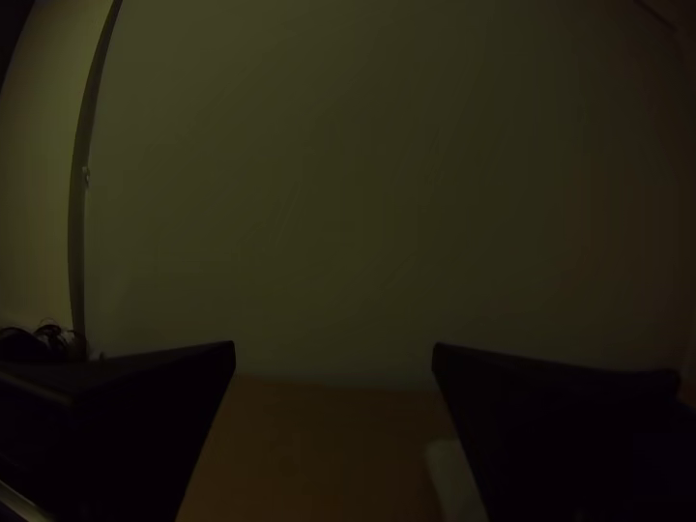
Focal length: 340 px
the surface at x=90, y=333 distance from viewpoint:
60.9 centimetres
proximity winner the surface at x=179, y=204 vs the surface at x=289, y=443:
the surface at x=289, y=443
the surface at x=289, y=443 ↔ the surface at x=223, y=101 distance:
58.7 centimetres
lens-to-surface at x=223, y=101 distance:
54.6 centimetres
